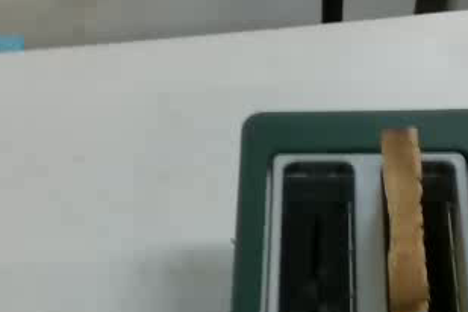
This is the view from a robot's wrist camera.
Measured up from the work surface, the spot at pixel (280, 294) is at 16.1cm.
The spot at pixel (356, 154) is 16.2cm above the work surface.
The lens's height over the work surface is 51.4cm.
